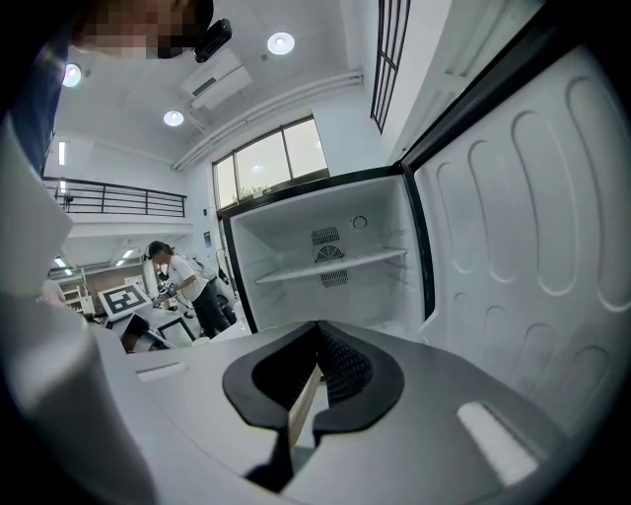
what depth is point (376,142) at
2613 mm

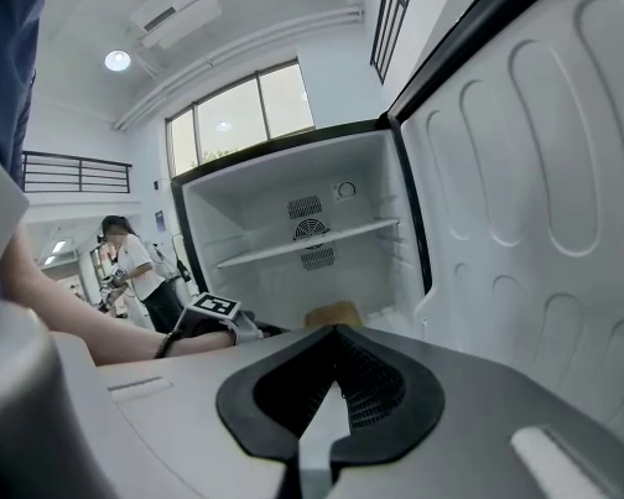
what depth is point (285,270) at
518 mm

